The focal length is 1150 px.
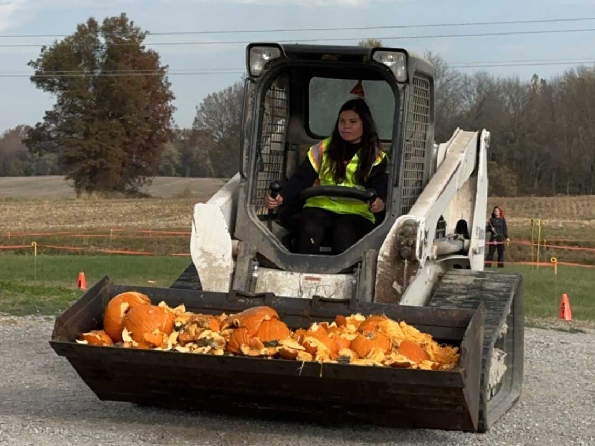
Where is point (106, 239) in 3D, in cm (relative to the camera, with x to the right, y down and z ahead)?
(-570, 49, 3420)

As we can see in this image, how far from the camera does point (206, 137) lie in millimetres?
78422

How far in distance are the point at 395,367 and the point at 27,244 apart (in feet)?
93.6

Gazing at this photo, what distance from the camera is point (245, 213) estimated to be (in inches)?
322

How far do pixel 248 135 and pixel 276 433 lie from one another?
91.5 inches

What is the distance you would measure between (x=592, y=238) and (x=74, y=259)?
16.6m

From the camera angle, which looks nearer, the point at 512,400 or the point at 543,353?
the point at 512,400

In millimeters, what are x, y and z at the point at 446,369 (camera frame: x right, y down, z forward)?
(819, 803, 6307)

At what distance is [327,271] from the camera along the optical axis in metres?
7.78

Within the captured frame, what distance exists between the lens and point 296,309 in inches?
283

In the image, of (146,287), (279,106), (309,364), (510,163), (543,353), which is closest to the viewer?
(309,364)

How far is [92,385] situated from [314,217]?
6.77ft

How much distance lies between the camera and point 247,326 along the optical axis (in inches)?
260

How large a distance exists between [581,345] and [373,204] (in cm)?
512

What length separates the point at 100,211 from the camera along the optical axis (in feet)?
164

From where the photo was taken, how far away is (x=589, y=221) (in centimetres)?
4444

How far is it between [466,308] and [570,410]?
1.30m

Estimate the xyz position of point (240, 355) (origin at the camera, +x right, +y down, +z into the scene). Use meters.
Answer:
(-0.32, 0.75, 6.46)

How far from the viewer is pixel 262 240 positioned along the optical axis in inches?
316

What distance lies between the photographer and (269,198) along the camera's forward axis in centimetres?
847

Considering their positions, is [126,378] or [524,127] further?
[524,127]

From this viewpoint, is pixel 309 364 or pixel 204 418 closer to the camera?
pixel 309 364

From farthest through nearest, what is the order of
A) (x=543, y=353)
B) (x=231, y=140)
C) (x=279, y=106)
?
(x=231, y=140)
(x=543, y=353)
(x=279, y=106)
